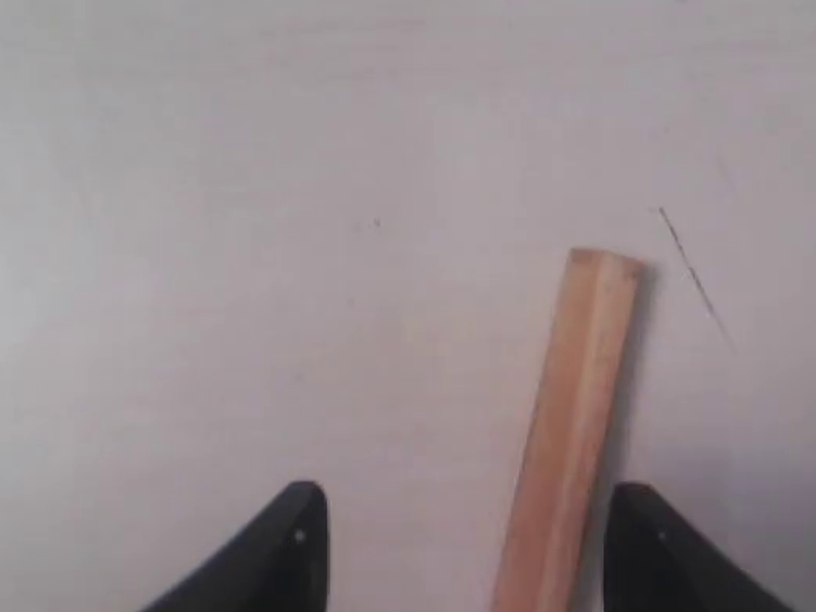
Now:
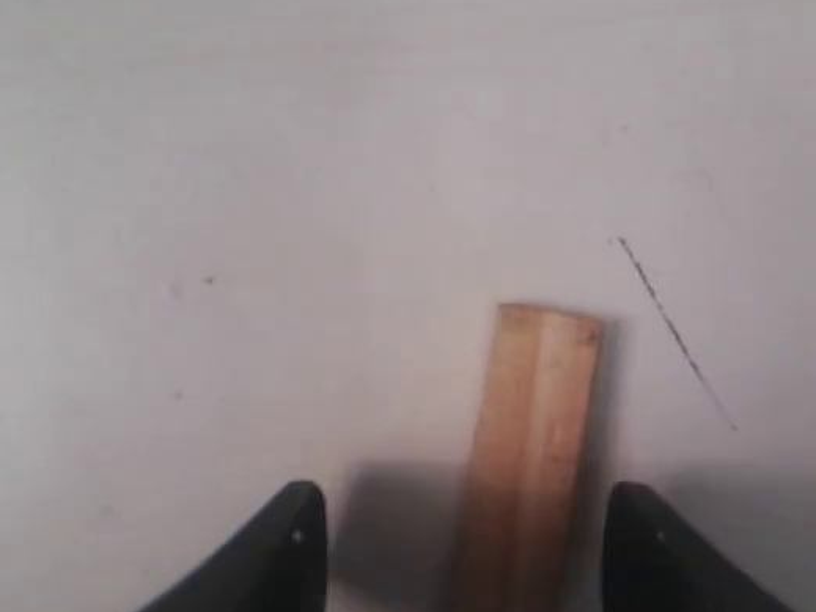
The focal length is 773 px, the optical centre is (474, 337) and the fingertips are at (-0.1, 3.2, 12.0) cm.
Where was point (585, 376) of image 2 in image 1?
[627, 296]
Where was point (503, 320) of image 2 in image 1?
[573, 258]
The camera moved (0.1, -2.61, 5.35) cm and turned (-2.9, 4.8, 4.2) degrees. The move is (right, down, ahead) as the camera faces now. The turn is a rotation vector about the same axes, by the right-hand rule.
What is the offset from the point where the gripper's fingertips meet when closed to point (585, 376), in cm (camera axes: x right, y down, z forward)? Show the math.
In image 1: (627, 296)
Lens distortion: small
Without the rotation = (627, 296) rotated by (2.9, -4.8, -4.2) degrees = (556, 249)
Disparity in y = 249 - 376 = -127 px
Pixels from centre = 249 - 337 = -88 px
Depth = (focal length * move down - pixels from centre * move ahead) / disparity = (773 * (-2.61) - (-88) * 5.35) / (-127) = (-2017.53 - (-470.8)) / (-127) = -1546.73 / (-127) = 12.2 cm
Right of the camera = (x - centre x) * depth / focal length = (585 - 474) * 12.2 / 773 = 1.8 cm
Down from the camera = (y - centre y) * depth / focal length = (376 - 337) * 12.2 / 773 = 0.6 cm
From the fingertips = (right, down, depth) - fingertips = (1.8, 0.6, 12.2) - (-0.1, 3.2, 12.0) = (1.9, -2.6, 0.2) cm
Is that point where the fingertips would close? no
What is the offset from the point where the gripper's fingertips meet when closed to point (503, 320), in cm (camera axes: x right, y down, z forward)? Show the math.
In image 1: (573, 258)
Lens distortion: small
Without the rotation = (573, 258) rotated by (2.9, -4.8, -4.2) degrees = (501, 214)
Disparity in y = 214 - 320 = -106 px
Pixels from centre = 214 - 337 = -123 px
Depth = (focal length * move down - pixels from centre * move ahead) / disparity = (773 * (-2.61) - (-123) * 5.35) / (-106) = (-2017.53 - (-658.05)) / (-106) = -1359.48 / (-106) = 12.8 cm
Right of the camera = (x - centre x) * depth / focal length = (503 - 474) * 12.8 / 773 = 0.5 cm
Down from the camera = (y - centre y) * depth / focal length = (320 - 337) * 12.8 / 773 = -0.3 cm
From the fingertips = (right, down, depth) - fingertips = (0.5, -0.3, 12.8) - (-0.1, 3.2, 12.0) = (0.6, -3.5, 0.8) cm
Is that point where the fingertips would close? no
